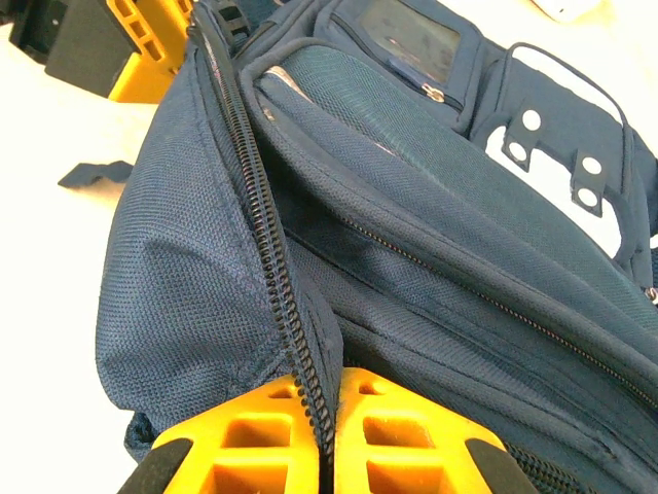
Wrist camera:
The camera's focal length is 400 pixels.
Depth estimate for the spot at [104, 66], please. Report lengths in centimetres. Estimated at 19.1 centimetres.
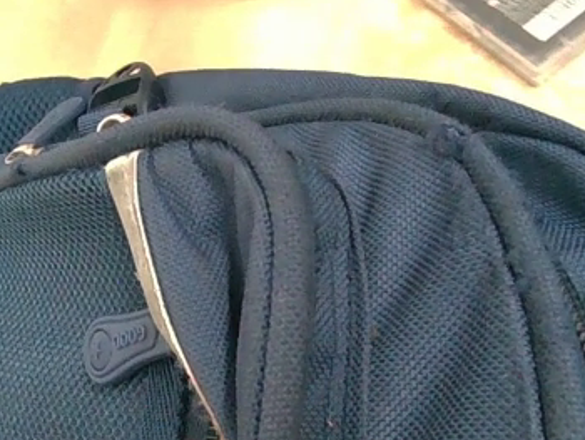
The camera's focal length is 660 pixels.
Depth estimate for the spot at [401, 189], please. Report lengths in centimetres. Estimated at 12.7 centimetres.
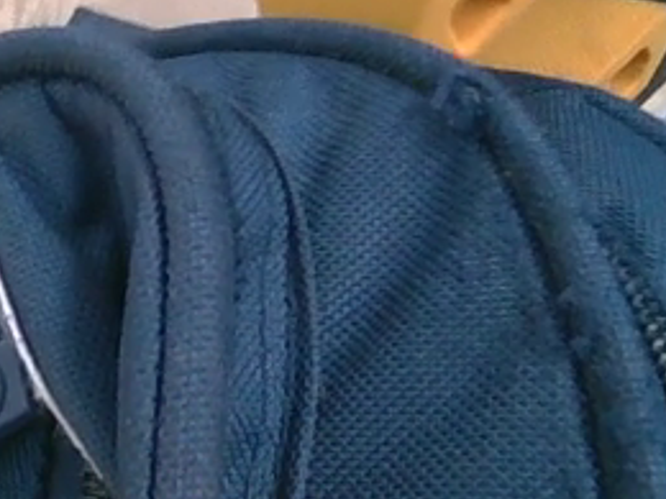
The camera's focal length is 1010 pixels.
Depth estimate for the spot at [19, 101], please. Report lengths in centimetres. Estimated at 10.6 centimetres.
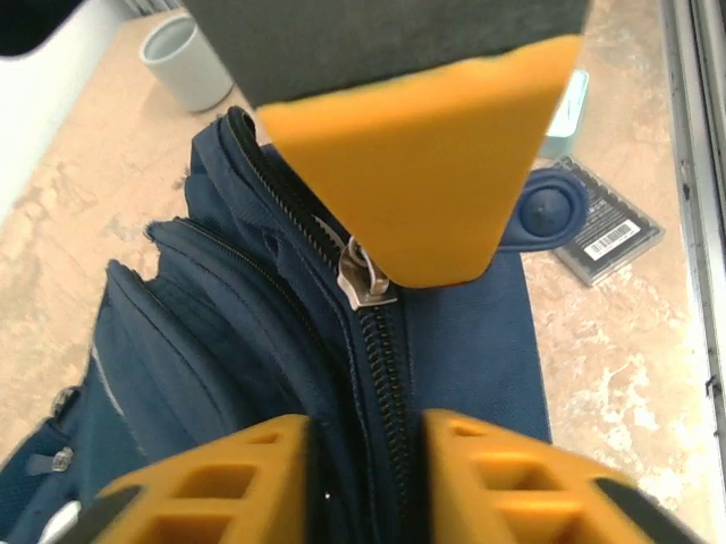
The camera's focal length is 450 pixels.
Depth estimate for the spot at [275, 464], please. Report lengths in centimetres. Estimated at 7.0 centimetres.
